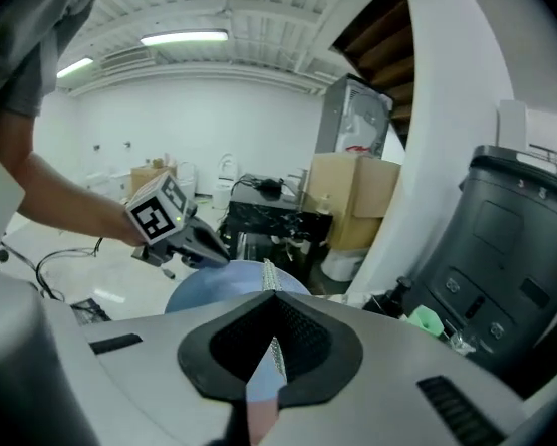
Looking at this photo, is the surface at 209,199 or the surface at 343,139 farther from where the picture was taken?
The surface at 209,199
The surface at 327,135 vs the surface at 200,192, which is nearer the lens?
The surface at 327,135
Need depth of the surface at 387,230 from the camera.
0.61 m
